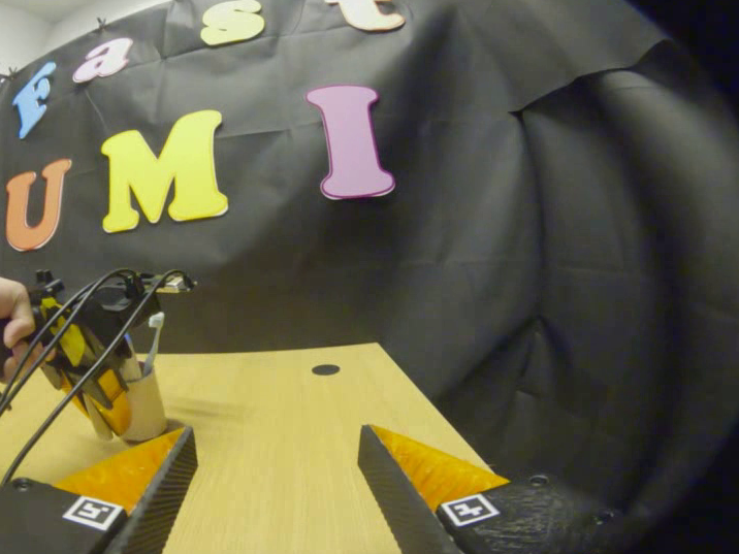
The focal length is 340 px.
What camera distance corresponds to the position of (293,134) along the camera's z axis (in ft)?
2.149

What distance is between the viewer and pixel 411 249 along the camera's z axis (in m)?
0.710

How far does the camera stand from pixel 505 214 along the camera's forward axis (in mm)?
687

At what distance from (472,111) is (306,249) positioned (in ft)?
1.788

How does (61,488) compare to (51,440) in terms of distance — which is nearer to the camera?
(61,488)

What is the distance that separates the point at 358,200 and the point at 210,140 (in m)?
0.385

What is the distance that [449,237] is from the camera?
70.6 centimetres

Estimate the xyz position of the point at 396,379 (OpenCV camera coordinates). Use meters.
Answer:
(0.055, 0.199, 0.556)

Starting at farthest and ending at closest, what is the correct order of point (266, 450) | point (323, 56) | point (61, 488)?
point (323, 56) → point (266, 450) → point (61, 488)

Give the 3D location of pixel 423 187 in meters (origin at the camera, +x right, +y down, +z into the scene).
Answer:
(0.125, -0.216, 0.689)

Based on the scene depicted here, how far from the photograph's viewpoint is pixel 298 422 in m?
0.407

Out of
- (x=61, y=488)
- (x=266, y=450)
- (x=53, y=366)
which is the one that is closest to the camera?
(x=61, y=488)

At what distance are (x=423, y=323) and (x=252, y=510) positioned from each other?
570 mm

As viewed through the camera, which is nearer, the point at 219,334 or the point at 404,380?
the point at 404,380

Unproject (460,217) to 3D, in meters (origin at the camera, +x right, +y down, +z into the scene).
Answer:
(0.205, -0.145, 0.697)

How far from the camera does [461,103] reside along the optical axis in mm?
670

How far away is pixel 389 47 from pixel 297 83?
0.876 ft

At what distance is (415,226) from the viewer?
0.701m

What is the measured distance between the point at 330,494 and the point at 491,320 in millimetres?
572

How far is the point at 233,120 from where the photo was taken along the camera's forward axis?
0.654 metres

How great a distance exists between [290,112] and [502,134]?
49.4 centimetres

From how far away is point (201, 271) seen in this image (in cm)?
66.1
